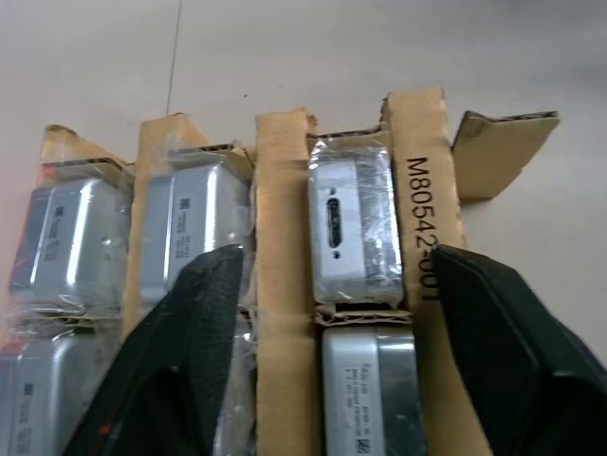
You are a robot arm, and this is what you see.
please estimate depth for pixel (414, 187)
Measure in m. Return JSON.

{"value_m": 0.108}

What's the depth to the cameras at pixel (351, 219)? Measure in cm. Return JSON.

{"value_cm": 9.9}

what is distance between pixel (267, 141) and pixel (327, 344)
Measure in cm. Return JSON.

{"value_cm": 6.5}

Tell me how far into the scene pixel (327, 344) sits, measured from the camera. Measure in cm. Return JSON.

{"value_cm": 9.4}

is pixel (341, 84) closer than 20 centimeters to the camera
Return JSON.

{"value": true}

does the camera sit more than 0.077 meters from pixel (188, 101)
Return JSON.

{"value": true}

